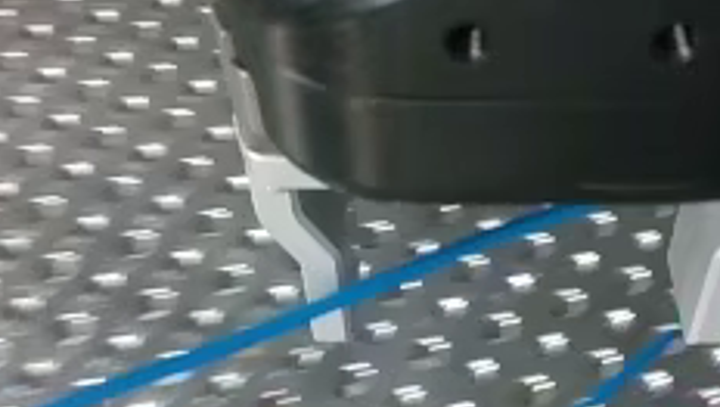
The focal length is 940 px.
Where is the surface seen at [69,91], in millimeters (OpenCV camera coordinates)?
(-86, -33, 296)

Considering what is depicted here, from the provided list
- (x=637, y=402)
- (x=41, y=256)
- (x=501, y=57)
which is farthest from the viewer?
(x=41, y=256)

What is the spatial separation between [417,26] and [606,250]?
19.5 centimetres

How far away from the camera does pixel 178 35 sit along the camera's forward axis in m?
0.311

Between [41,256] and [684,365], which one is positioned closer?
[684,365]

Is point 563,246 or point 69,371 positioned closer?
point 69,371

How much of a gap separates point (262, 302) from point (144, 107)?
0.263 feet

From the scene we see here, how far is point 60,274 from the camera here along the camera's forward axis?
0.255 metres

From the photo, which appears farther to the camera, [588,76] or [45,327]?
[45,327]

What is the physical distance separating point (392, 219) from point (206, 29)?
0.095m

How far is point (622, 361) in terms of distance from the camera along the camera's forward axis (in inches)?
9.32

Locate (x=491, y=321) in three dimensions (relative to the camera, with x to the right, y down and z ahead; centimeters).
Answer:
(3.5, 3.1, 24.5)

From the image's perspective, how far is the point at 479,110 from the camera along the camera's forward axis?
8.2 centimetres

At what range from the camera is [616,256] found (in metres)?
0.257

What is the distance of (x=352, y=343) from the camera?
0.241 metres

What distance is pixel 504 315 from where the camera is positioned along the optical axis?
24.6cm

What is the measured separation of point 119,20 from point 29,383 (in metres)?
0.129

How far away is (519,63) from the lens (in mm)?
78

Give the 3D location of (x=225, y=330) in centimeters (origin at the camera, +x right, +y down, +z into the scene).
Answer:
(-3.4, 3.3, 24.4)

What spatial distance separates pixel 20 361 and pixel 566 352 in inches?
5.37

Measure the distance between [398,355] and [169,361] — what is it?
57 millimetres

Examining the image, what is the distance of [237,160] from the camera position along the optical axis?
279 mm

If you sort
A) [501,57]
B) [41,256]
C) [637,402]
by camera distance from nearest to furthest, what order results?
[501,57] → [637,402] → [41,256]
